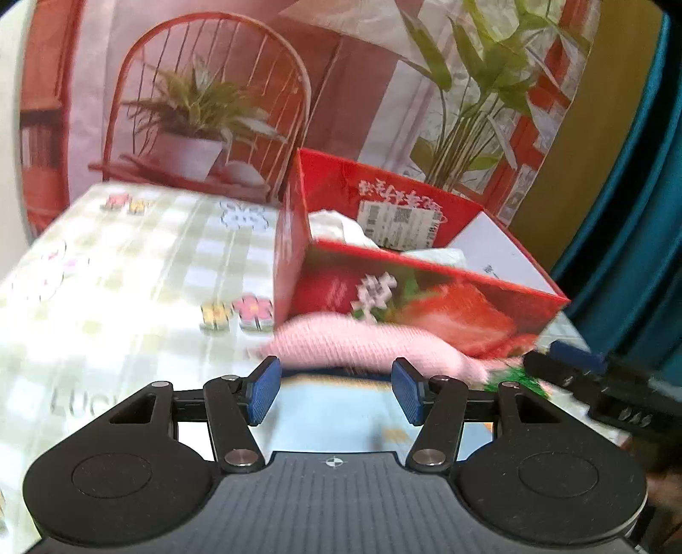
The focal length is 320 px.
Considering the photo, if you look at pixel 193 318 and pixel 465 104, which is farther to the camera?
pixel 465 104

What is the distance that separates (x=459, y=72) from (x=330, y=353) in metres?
0.560

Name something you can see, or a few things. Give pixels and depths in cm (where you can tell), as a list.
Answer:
- blue curtain (640, 191)
- pink knitted cloth (367, 341): 21.0 cm
- red cardboard box (426, 298): 25.0 cm
- green checked tablecloth (141, 272): 29.7 cm

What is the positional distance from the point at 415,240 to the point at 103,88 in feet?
2.216

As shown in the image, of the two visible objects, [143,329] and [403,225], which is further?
[403,225]

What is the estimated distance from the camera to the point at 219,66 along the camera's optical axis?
0.434 meters

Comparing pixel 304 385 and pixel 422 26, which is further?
pixel 422 26

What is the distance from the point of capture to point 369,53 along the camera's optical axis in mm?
439

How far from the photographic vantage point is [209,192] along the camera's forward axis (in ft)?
1.915

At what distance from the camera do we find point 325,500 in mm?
48

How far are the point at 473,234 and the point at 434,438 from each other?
45.1cm

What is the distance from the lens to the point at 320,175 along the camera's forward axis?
15.58 inches

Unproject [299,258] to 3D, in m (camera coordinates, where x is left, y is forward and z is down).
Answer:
(0.025, 0.223, -0.021)

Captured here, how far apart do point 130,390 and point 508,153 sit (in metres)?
0.726

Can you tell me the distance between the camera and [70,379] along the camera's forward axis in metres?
0.182

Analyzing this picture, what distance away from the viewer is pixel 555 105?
47.2 cm

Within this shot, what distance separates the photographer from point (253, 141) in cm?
53.4

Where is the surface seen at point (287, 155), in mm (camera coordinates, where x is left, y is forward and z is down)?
(89, 559, -249)
